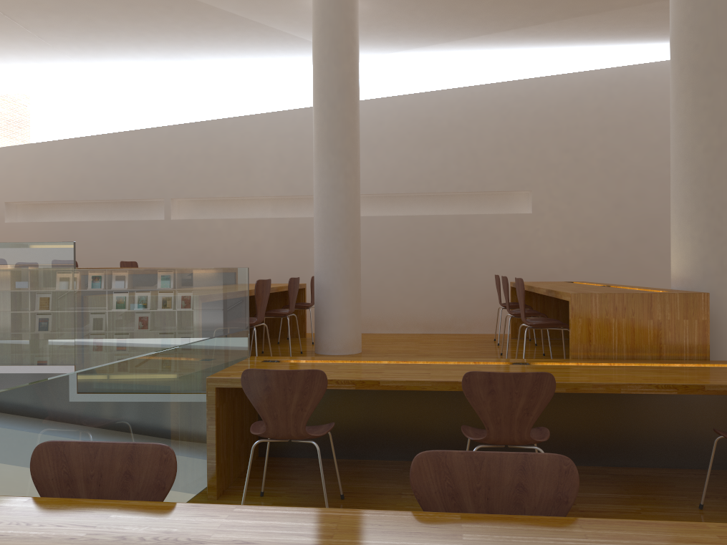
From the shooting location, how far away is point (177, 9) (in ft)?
20.6

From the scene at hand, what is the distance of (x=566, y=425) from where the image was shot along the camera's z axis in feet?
11.9

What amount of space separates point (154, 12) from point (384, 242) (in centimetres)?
343

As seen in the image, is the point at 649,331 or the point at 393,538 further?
the point at 649,331

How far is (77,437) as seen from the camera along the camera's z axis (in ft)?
7.44

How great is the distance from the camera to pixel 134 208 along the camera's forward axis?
8062 mm

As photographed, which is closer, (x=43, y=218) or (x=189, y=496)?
(x=189, y=496)

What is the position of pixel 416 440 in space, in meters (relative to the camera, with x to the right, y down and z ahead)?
(0.31, 0.99, 3.73)

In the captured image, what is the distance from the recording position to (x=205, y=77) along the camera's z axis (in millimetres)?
7840

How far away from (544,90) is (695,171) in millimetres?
3505

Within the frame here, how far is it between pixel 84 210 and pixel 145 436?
245 inches

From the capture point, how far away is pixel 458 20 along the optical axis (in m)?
6.32

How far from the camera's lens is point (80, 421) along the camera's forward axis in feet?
7.49

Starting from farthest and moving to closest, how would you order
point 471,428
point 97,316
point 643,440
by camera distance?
point 97,316 > point 643,440 > point 471,428

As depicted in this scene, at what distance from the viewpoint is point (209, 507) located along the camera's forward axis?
141 centimetres

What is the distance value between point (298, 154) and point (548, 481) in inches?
256

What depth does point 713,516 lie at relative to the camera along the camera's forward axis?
287cm

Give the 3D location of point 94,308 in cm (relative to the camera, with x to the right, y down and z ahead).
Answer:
(-167, 22, 393)

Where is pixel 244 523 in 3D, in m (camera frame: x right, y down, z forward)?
(-0.25, 0.52, 1.32)

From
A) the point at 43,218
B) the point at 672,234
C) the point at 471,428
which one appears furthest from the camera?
the point at 43,218

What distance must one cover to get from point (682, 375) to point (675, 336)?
0.60m

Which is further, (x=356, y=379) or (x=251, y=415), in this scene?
(x=251, y=415)

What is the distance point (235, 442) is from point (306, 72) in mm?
5419
